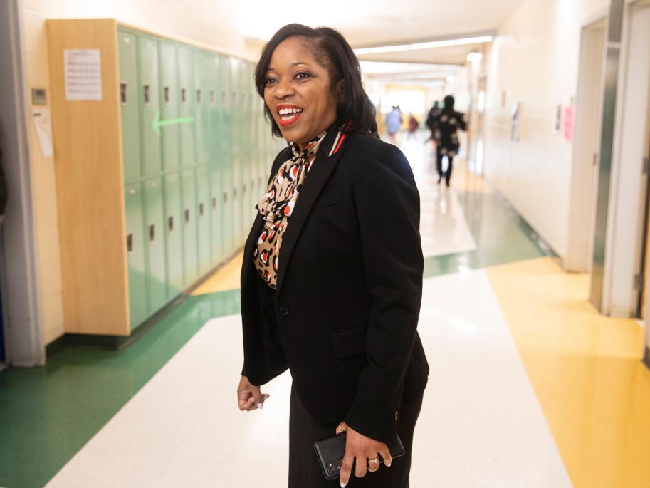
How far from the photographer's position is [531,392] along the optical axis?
3429 mm

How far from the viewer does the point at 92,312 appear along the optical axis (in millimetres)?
4043

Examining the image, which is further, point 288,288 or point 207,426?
point 207,426

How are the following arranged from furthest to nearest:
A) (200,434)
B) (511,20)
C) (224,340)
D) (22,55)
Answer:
(511,20) > (224,340) > (22,55) > (200,434)

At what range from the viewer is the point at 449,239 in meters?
7.41

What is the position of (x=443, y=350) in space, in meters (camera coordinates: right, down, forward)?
(0.71, 0.64, 3.99)

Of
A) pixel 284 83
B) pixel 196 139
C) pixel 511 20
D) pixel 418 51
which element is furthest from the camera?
pixel 418 51

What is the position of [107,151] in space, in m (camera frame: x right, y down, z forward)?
(-1.26, -0.53, 3.87)

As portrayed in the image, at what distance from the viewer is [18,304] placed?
3.67m

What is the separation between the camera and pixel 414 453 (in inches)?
110

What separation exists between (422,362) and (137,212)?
9.97ft

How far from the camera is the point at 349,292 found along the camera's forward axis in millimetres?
1339

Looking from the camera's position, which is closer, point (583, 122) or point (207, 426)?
point (207, 426)

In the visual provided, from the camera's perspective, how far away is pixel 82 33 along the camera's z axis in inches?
148

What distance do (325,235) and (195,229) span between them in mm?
4150

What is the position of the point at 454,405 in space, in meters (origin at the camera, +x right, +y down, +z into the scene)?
(0.63, 0.79, 3.25)

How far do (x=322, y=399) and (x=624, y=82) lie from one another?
403cm

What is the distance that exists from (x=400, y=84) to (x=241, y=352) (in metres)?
39.7

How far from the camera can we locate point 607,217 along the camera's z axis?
4.93 m

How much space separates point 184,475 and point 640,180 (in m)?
3.59

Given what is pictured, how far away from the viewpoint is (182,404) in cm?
327

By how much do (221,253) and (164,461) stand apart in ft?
11.5

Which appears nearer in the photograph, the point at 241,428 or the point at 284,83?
the point at 284,83
